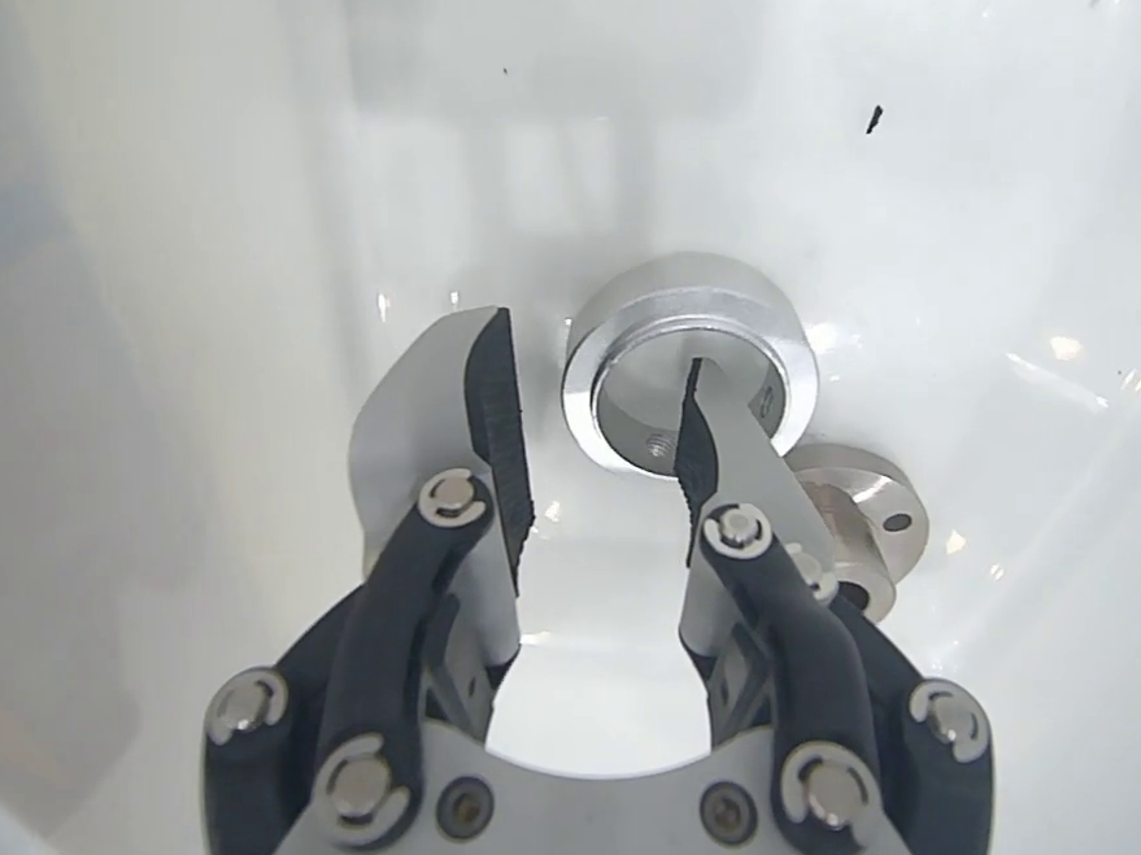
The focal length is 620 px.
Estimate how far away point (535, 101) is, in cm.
10.4
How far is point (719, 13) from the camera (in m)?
0.096
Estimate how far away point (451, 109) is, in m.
0.105
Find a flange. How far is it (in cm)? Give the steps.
Position in the image: (665, 313)
Opposite edges: (562, 387), (805, 338)
Apparent size = sqrt((805 - 562)^2 + (387 - 338)^2) = 248 px
True size ≈ 4.8 cm
Depth = focal length * true size / apparent size = 620 * 4.8 / 248 = 12.0 cm
